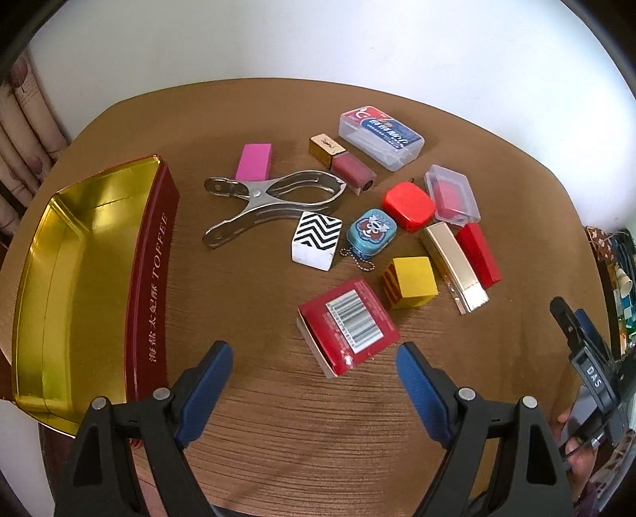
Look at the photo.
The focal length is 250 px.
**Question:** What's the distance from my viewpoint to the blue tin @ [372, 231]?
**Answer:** 17.7 centimetres.

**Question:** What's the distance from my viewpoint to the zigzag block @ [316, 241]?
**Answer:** 16.0 centimetres.

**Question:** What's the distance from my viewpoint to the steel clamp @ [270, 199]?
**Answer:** 18.3 centimetres.

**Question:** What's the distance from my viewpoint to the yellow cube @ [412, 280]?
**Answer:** 15.7 centimetres.

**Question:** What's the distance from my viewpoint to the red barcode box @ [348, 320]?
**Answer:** 13.3 centimetres.

